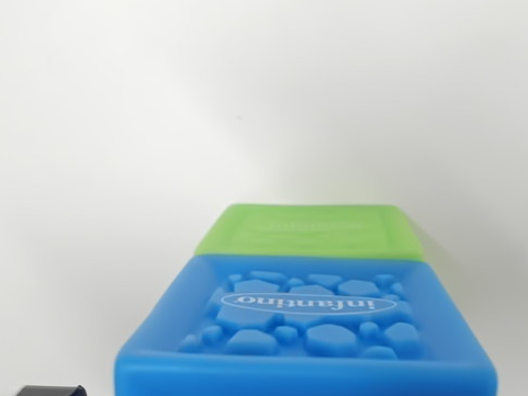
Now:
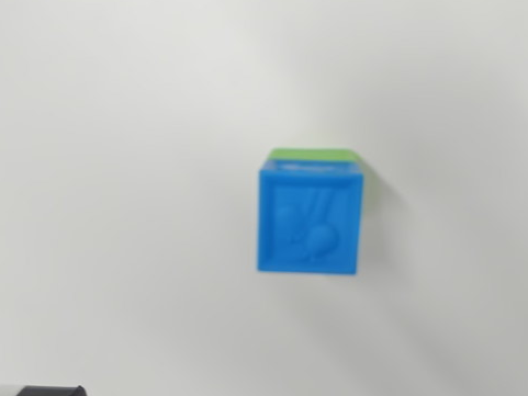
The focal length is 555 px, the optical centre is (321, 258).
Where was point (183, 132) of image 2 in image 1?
[29, 168]
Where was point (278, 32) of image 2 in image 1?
out of view
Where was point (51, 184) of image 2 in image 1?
out of view
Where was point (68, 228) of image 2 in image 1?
out of view
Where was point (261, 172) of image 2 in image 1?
[124, 367]
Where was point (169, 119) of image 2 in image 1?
out of view
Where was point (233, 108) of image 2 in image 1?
[136, 115]
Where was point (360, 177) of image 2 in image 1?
[490, 376]
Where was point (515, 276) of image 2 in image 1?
out of view
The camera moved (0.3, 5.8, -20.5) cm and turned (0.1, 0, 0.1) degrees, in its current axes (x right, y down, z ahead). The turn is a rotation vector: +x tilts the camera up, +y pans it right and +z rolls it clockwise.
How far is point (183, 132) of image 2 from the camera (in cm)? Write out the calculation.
Match in image 1: (29, 168)
Lens distortion: small
Corrected for the turn = (29, 168) rotated by (-0.1, 0, -0.1) degrees = (29, 170)
Disparity in x = 29 - 183 = -154 px
Pixels from centre = 29 - 321 = -292 px
Depth = (focal length * move right - pixels from centre * move ahead) / disparity = (555 * 0.3 - (-292) * (-20.5)) / (-154) = (166.5 - 5986) / (-154) = -5819.5 / (-154) = 37.8 cm
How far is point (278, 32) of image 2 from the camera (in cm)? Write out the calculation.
Match in image 1: out of view, so can't triangulate
Estimated depth: about 35.8 cm
